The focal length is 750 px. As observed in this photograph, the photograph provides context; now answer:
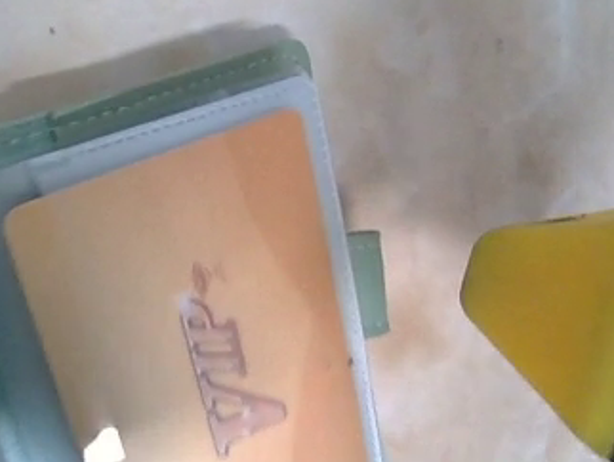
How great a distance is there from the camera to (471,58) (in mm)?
196

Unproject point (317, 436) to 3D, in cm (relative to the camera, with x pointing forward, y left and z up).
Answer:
(13.8, -0.2, -3.8)

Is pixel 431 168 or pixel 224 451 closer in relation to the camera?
pixel 224 451

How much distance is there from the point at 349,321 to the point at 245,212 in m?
0.033

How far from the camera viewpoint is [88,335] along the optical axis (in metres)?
0.103

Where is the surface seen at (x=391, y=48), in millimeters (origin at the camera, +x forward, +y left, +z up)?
(173, -18, 40)

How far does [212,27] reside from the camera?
0.136 meters

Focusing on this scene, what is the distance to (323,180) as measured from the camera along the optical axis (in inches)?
5.29

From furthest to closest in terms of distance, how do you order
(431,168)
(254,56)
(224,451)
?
(431,168) > (254,56) > (224,451)

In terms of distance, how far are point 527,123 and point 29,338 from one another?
16.0 cm

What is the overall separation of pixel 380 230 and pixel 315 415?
0.052 m

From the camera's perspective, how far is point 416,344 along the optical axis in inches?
7.40

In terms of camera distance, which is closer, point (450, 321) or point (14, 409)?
point (14, 409)

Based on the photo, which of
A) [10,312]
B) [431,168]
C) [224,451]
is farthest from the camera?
[431,168]

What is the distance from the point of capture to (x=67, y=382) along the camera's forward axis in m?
0.101

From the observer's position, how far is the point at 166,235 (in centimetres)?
11.2

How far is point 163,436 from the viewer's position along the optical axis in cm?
11.3

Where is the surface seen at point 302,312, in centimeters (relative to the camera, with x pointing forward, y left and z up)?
(13.3, 0.1, -1.4)

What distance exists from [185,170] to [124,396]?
3.5 centimetres

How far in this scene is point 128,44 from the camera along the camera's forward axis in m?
0.123

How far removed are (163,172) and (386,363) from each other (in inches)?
3.47

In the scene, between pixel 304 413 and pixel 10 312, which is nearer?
pixel 10 312

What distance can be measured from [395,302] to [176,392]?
0.079 metres
